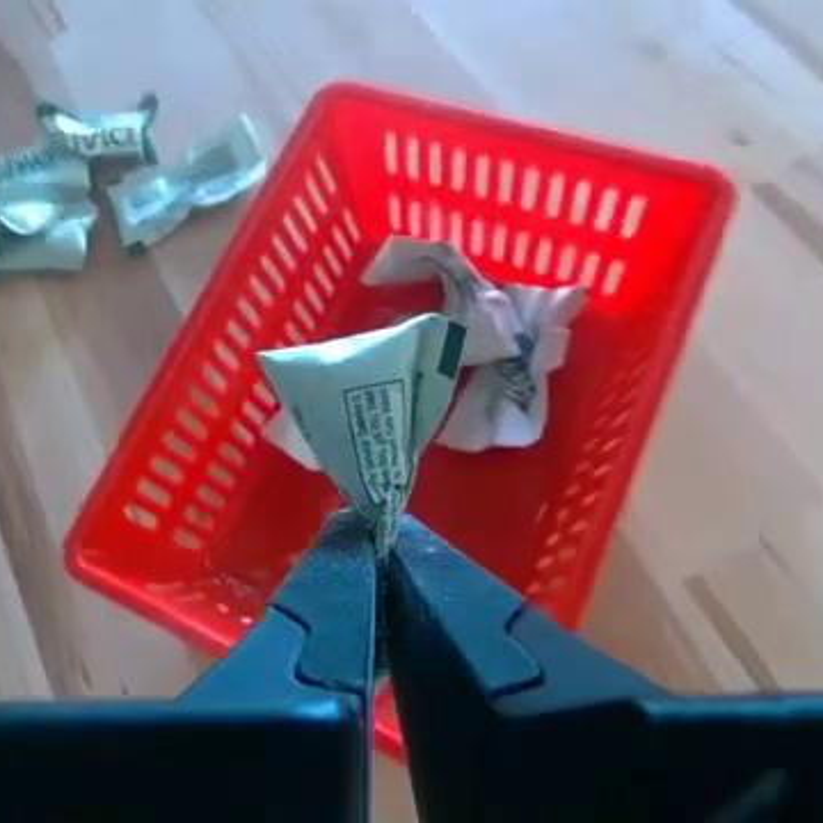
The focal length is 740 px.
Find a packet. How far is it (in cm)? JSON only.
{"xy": [156, 195], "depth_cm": 28.1}
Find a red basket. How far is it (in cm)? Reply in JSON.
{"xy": [568, 209], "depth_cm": 20.2}
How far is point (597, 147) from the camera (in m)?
0.184
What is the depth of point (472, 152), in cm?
20.3
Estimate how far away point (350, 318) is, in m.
0.242
